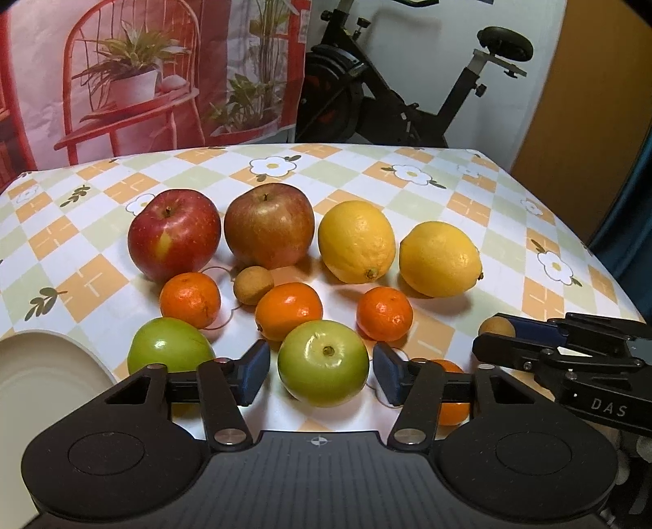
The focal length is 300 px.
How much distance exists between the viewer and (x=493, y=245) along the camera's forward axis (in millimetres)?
289

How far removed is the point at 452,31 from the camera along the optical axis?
89.5cm

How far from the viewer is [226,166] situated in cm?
34.0

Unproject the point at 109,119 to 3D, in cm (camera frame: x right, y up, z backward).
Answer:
(-53.5, 39.5, -56.1)

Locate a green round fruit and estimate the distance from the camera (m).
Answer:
(323, 362), 0.132 m

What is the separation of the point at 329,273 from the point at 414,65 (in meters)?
1.338

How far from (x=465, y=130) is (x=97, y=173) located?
4.474 feet

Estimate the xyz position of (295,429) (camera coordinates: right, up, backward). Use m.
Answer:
(-0.014, -0.085, -0.151)

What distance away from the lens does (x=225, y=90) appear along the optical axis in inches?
32.54

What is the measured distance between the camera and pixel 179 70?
25.41 inches

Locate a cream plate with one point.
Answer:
(45, 366)

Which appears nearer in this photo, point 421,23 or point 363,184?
point 363,184

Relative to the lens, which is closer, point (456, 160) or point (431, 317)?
point (431, 317)

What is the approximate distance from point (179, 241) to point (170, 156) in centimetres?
25.0

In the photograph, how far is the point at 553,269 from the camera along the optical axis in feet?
0.907

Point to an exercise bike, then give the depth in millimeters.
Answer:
(366, 102), 1107 millimeters

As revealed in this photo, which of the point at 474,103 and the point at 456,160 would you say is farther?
the point at 474,103

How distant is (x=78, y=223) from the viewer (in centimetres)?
24.3

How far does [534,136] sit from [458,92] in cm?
40.3

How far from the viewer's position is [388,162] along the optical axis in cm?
39.4
